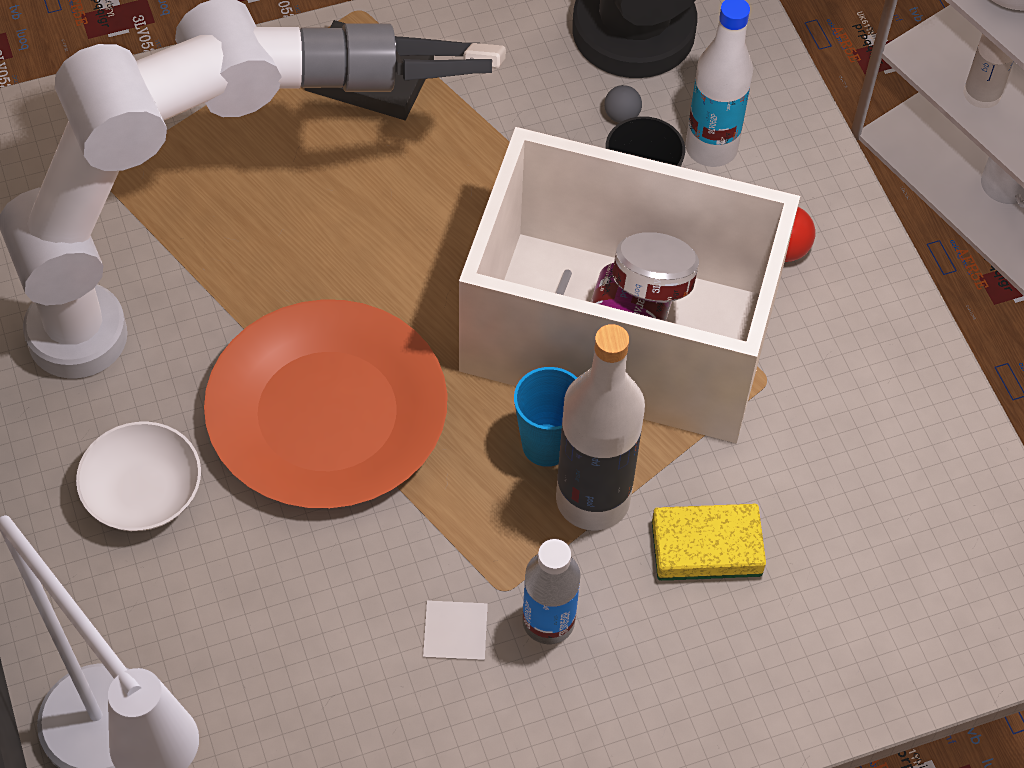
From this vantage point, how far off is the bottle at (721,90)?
about 2.18 metres
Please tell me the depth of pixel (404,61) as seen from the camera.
about 2.01 metres
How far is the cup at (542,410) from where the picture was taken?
about 2.10 metres
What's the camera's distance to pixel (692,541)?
about 2.02 metres
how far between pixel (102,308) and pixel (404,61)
about 0.42 metres
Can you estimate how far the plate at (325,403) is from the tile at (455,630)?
about 0.29 metres
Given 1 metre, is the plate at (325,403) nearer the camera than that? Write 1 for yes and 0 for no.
0
